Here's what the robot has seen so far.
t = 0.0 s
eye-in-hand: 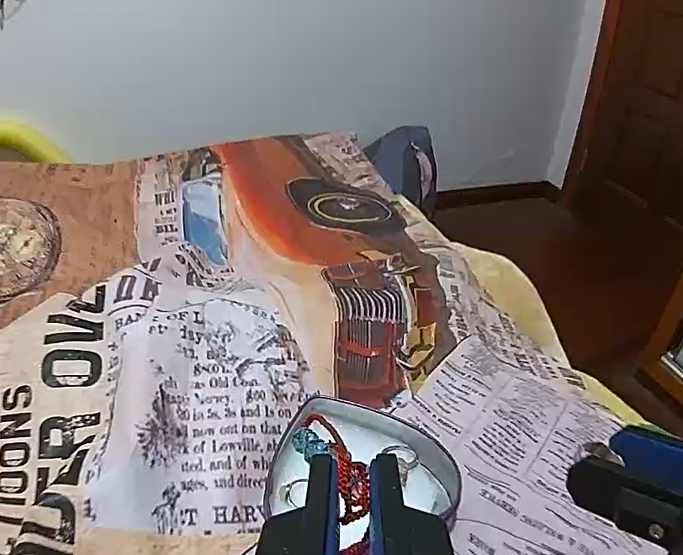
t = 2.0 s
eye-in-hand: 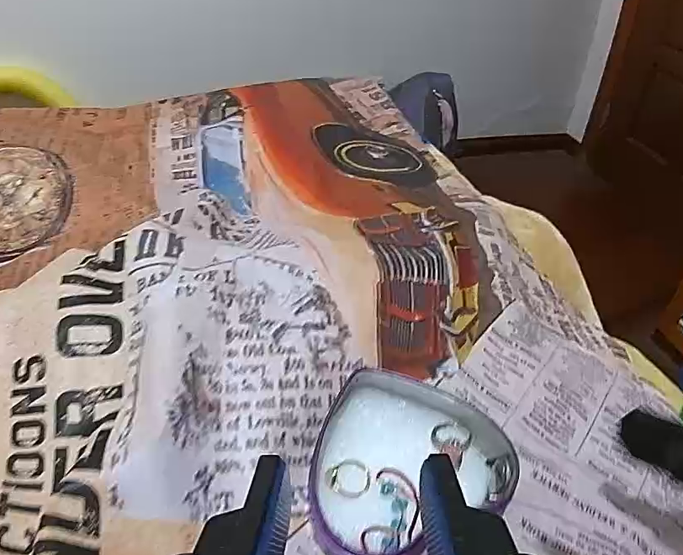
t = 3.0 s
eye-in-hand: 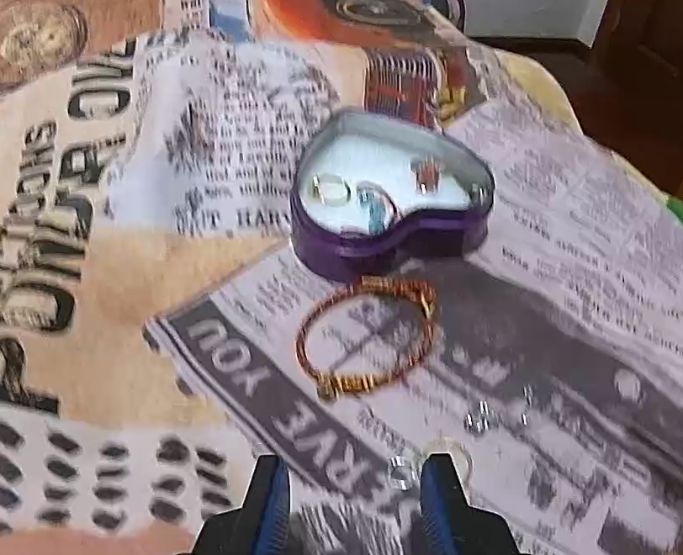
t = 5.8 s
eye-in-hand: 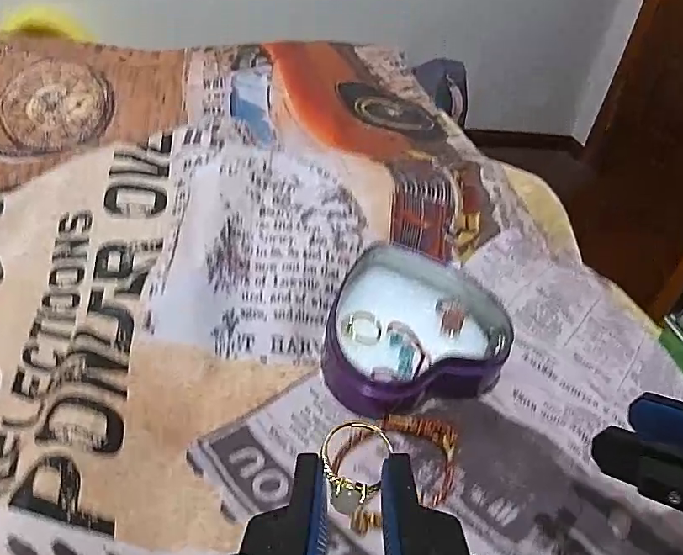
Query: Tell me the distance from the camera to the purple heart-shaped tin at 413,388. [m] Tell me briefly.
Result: Around 0.25 m.
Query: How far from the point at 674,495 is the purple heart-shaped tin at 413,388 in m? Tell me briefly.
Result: About 0.14 m, straight-line.
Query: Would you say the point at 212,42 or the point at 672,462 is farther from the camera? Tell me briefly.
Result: The point at 212,42 is more distant.
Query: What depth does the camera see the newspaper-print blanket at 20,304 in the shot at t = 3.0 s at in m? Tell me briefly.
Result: Close to 0.17 m.
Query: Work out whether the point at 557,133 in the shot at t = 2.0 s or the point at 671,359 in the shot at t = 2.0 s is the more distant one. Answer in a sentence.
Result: The point at 557,133 in the shot at t = 2.0 s is the farther one.
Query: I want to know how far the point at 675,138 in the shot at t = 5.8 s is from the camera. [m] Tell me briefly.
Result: 1.63 m, roughly.
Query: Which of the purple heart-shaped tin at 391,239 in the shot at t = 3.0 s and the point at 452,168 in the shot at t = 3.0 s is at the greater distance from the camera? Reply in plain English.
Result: Farther: the point at 452,168 in the shot at t = 3.0 s
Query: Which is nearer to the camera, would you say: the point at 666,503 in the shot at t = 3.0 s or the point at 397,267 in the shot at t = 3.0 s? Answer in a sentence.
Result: It looks like the point at 666,503 in the shot at t = 3.0 s is nearer.
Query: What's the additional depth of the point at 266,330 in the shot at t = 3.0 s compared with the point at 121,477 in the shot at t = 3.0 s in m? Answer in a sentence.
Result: The point at 266,330 in the shot at t = 3.0 s is 0.07 m farther back.
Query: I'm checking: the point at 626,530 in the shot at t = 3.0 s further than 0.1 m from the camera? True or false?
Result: True
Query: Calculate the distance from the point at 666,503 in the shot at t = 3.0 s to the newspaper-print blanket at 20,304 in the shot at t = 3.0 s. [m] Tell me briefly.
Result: Around 0.26 m, point to point.
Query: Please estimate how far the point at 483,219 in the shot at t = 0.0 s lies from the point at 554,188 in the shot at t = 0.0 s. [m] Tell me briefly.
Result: Straight line: 0.49 m.
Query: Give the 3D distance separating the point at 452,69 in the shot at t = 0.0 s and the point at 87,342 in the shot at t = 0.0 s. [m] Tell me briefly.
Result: My estimate is 1.63 m.
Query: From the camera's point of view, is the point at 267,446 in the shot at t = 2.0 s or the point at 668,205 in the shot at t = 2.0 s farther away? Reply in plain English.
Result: The point at 668,205 in the shot at t = 2.0 s, by depth.
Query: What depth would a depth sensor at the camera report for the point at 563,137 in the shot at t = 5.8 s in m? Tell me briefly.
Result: It's 2.12 m away.
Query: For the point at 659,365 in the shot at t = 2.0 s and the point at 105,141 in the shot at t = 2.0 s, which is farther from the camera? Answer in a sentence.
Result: I think the point at 659,365 in the shot at t = 2.0 s.
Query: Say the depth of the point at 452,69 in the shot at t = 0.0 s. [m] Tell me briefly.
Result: Looks like 1.64 m.
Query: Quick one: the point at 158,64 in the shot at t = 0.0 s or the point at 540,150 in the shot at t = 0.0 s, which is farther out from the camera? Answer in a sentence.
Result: The point at 540,150 in the shot at t = 0.0 s lies farther out.
